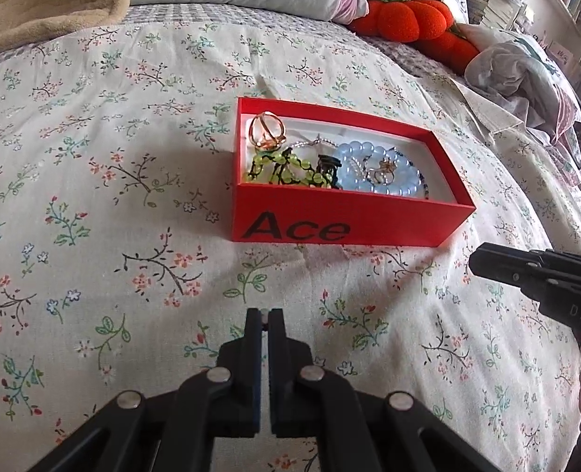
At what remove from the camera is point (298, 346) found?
9.4cm

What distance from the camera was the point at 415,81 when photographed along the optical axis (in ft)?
1.553

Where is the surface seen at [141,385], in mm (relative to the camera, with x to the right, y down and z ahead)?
(-76, 78, 121)

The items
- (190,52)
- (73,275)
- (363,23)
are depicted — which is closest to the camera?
(73,275)

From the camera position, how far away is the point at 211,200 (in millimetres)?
204

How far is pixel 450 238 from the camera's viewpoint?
0.237 meters

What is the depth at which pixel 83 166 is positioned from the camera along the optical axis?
186mm

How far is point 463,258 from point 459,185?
0.074 meters

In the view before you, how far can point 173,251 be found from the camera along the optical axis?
17.1 centimetres

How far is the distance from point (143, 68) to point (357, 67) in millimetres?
327

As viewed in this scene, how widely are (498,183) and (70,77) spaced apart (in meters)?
0.641

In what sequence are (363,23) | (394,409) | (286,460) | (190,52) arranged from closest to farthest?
(394,409) → (286,460) → (190,52) → (363,23)

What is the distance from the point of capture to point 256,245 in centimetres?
19.5

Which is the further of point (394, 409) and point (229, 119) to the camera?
point (229, 119)

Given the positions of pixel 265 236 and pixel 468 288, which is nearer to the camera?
pixel 265 236

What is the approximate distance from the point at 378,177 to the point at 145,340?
0.193 m

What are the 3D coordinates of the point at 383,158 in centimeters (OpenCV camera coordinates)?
(7.4, -6.1, 21.4)

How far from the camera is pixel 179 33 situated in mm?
313

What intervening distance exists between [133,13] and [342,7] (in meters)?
0.501

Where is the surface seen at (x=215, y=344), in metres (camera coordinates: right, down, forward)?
(-0.040, 0.059, 0.146)

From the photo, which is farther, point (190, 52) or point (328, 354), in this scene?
point (190, 52)

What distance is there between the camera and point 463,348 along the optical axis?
182 millimetres

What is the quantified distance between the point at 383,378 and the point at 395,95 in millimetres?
437
